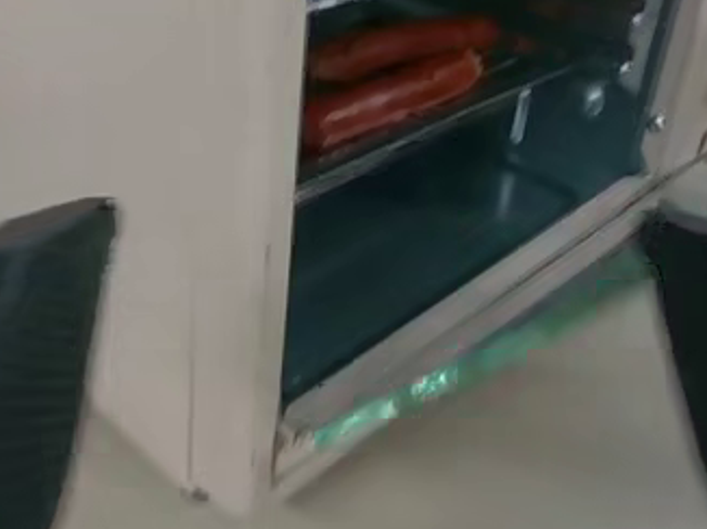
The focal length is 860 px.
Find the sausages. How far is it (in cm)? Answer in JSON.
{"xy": [395, 79], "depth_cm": 34.1}
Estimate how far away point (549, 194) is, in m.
0.437
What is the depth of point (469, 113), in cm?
35.2
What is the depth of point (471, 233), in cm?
40.6
